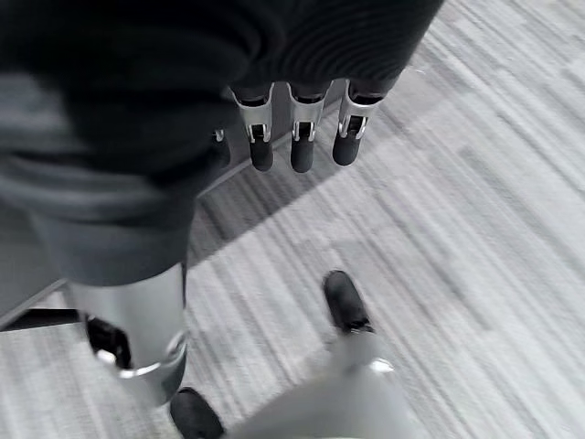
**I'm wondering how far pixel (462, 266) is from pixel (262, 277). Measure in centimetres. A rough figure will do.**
around 38 cm

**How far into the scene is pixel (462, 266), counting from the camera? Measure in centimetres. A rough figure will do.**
around 54 cm

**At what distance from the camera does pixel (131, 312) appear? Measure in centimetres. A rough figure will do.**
around 7 cm

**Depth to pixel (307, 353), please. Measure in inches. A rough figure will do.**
around 21 in

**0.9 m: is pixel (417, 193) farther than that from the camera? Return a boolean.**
false

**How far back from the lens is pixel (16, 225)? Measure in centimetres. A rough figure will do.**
around 25 cm

